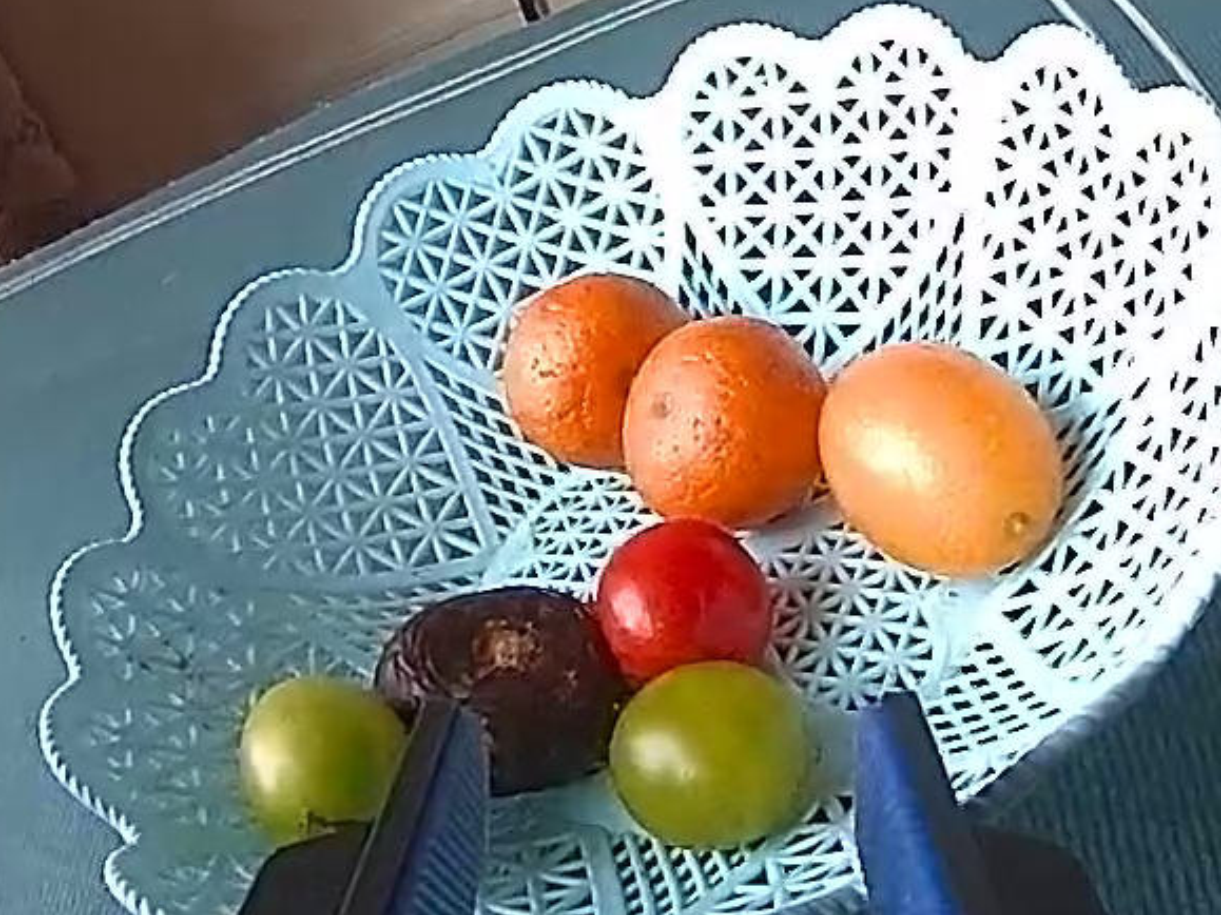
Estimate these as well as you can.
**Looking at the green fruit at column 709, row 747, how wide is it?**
0.029 m

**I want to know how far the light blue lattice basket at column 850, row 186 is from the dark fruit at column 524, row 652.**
0.124 m

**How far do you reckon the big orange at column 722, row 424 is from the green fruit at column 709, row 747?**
0.061 m

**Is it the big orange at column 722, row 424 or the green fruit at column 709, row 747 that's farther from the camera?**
the big orange

